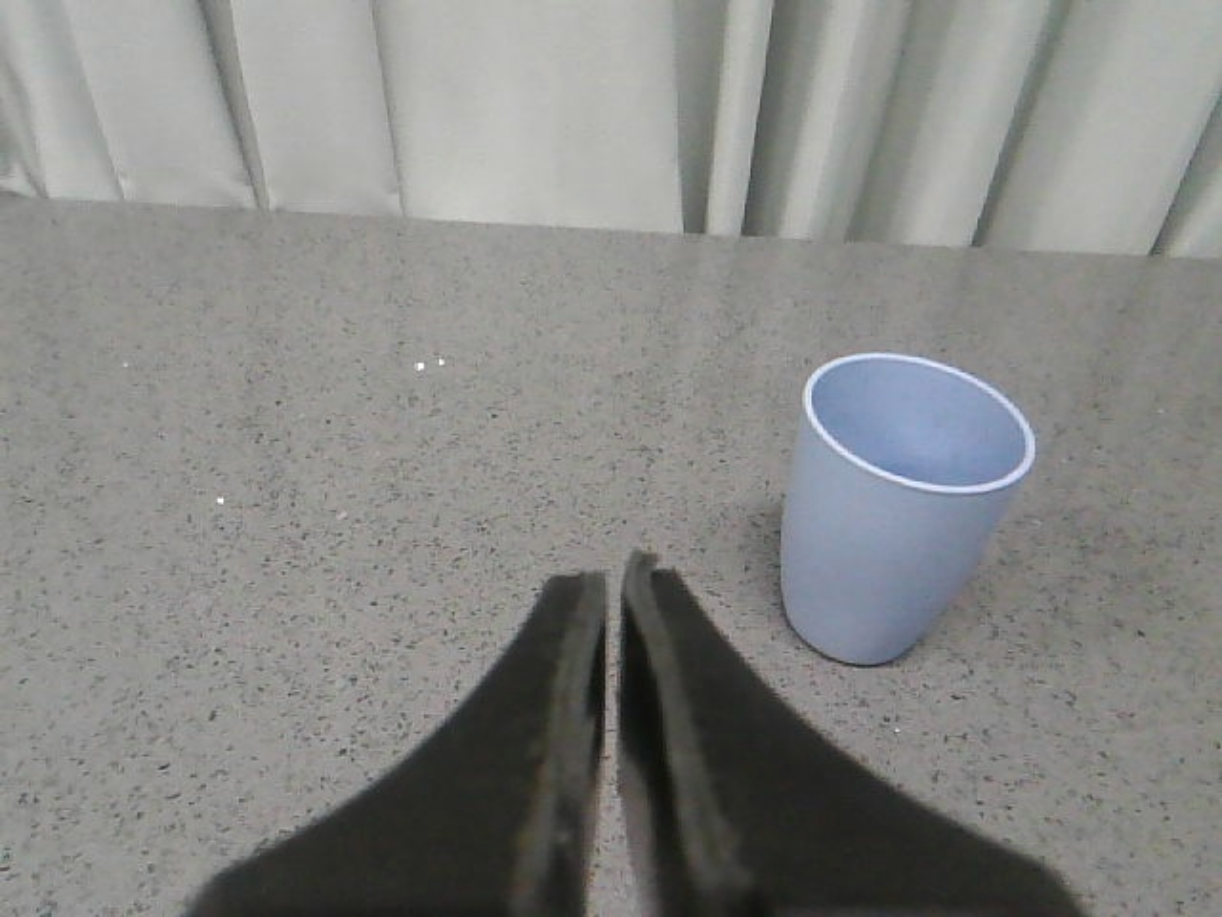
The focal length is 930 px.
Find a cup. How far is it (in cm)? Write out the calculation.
Position in the image: (913, 453)
Edges: (802, 635), (950, 367)
Size in the image = sqrt((950 - 802)^2 + (635 - 367)^2) = 306 px
Physical size ≈ 11.7 cm
Depth = focal length * physical size / size in the image = 930 * 11.7 / 306 = 35.6 cm
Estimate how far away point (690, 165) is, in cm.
64.8
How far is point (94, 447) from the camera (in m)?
0.43
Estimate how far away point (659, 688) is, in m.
0.09
